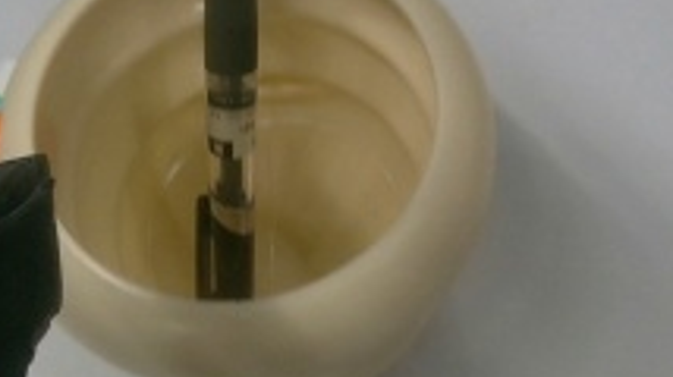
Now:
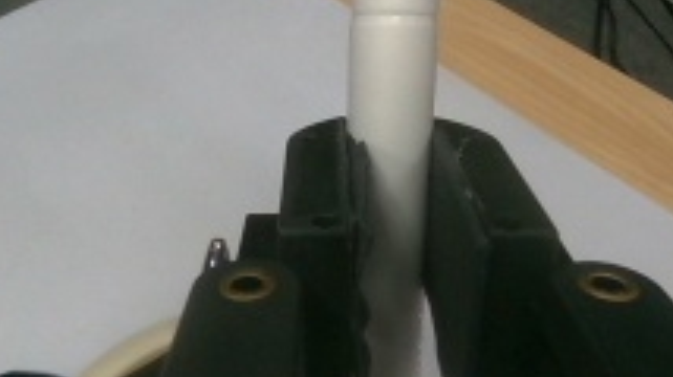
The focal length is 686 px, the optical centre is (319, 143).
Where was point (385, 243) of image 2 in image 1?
moved
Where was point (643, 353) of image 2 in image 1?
on the gripper
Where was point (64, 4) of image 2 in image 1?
out of view
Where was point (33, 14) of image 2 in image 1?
out of view
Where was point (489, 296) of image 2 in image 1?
on the gripper
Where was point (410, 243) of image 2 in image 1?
moved
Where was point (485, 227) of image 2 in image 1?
on the gripper
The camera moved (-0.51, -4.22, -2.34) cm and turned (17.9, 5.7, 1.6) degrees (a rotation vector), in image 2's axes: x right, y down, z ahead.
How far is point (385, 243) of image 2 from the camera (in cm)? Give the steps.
Same point in image 1: it moved, so can't triangulate
Depth ≈ 9.5 cm
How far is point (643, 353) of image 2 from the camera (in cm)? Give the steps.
Same point in image 1: it moves with the camera, so can't triangulate
Depth ≈ 6.0 cm
